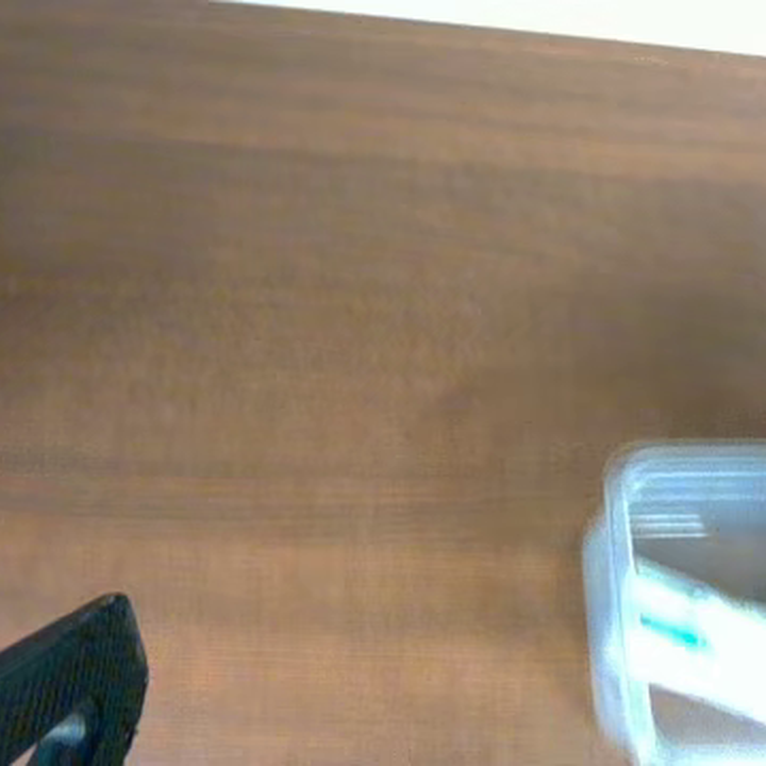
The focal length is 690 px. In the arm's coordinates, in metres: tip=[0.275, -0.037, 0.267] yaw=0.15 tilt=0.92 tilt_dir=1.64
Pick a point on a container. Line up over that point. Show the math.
Container: pixel (720, 509)
Where the gripper would land: (420, 700)
Error right in the image ≈ 0.166 m
Error up in the image ≈ 0.100 m
Image right, in the arm's axes = (cos(yaw), sin(yaw)) = (cos(0.15), sin(0.15)) = (0.989, 0.149)
Image up, in the arm's axes = (-sin(yaw), cos(yaw)) = (-0.149, 0.989)
Move = error right × image right + error up × image up = 0.166 × (0.989, 0.149) + 0.100 × (-0.149, 0.989) = (0.149, 0.124) m
New position = tip + move = (0.275, -0.037) + (0.149, 0.124) = (0.424, 0.087) m
Distance to move = √(0.149² + 0.124²) = 0.194 m
Lined up before the move (within 0.02 m)? 0.194 ≥ 0.02, so no
